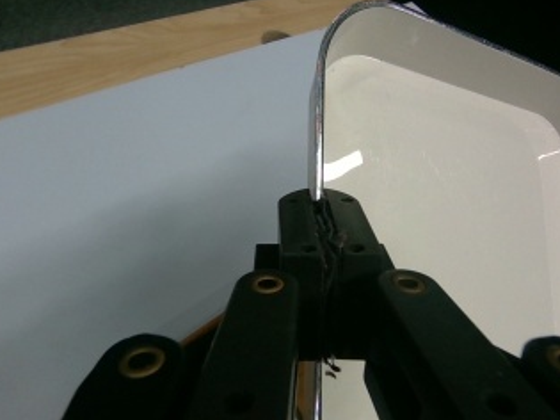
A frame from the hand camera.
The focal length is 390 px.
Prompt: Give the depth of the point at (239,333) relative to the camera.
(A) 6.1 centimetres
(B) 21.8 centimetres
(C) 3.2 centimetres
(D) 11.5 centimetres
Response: A

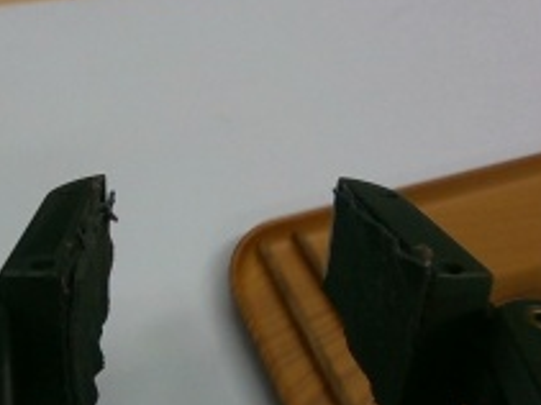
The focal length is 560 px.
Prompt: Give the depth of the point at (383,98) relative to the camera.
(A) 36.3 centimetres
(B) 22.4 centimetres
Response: A

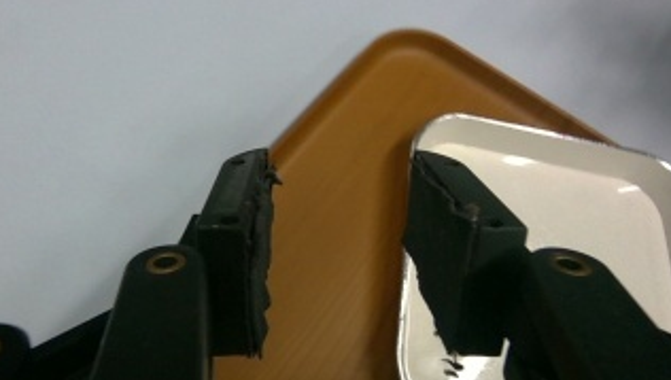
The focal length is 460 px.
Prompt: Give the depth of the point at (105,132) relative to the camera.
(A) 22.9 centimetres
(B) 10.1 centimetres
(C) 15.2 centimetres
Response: A

